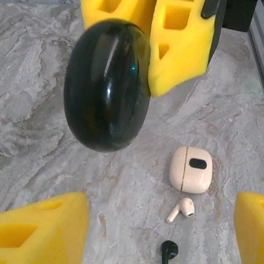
> The glossy black oval pod at x=106, y=87 and the pale earbud at x=180, y=208: which one is nearer to the camera?
glossy black oval pod
> Is the breadth of the pale beige charging case at x=191, y=169 smaller than 0.056 metres? (yes/no)
Yes
> Taking depth into account, what's the distance between the black earbud at x=169, y=249 and the pale earbud at x=180, y=208 (meters)?
0.043
> Of the pale beige charging case at x=191, y=169 and the black earbud at x=169, y=249, which is a longer way from the camera?
pale beige charging case
